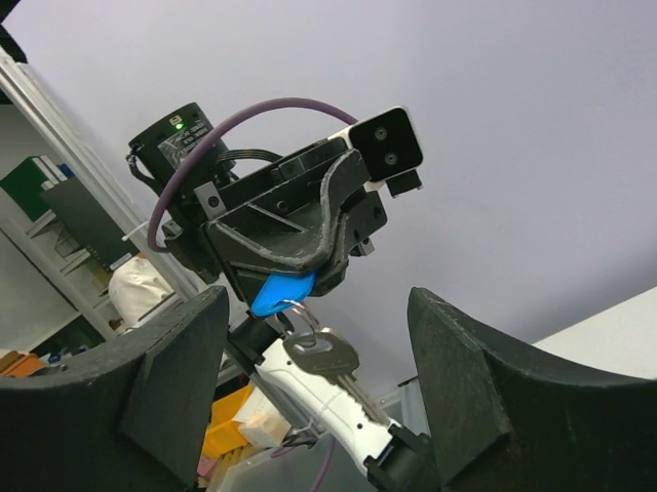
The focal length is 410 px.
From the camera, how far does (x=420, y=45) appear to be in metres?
0.57

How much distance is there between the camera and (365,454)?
0.46m

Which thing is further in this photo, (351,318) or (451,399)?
(351,318)

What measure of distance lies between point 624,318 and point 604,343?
0.190 feet

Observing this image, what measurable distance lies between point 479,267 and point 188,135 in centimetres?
56.0

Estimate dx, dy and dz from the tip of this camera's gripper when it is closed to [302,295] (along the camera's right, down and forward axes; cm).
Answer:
(-0.5, -0.1, -1.2)

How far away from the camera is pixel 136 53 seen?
2.021 feet

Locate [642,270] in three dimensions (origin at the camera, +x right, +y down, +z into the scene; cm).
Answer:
(52.1, 4.2, 65.9)

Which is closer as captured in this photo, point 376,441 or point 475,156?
point 376,441

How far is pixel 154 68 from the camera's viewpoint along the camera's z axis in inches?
24.42

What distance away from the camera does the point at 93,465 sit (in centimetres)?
6.4

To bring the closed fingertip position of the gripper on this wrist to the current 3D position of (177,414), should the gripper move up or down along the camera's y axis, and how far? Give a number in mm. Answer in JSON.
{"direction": "down", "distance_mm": 22}

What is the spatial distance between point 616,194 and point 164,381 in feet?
2.40

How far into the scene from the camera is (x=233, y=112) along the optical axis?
631 mm

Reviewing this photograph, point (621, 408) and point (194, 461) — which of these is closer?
point (621, 408)

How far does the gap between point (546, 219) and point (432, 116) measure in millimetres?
252

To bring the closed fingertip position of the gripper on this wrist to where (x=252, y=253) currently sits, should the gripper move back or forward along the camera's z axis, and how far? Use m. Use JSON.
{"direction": "forward", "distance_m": 0.023}

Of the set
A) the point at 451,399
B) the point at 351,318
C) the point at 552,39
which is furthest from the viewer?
the point at 351,318

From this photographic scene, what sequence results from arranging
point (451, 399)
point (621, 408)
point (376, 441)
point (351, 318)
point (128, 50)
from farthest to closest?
1. point (351, 318)
2. point (128, 50)
3. point (376, 441)
4. point (451, 399)
5. point (621, 408)

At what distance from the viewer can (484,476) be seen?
0.267ft

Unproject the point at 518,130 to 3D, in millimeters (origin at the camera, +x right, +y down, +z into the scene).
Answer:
(289, -171, 603)

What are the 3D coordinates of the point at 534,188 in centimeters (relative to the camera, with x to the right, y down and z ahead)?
(32.7, -8.9, 63.1)

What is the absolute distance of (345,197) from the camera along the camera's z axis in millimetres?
220

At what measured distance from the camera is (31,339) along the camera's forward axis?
2598mm

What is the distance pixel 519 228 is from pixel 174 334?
2.178ft

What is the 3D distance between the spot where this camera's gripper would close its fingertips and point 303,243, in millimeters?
23

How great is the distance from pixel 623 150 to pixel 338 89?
1.434ft
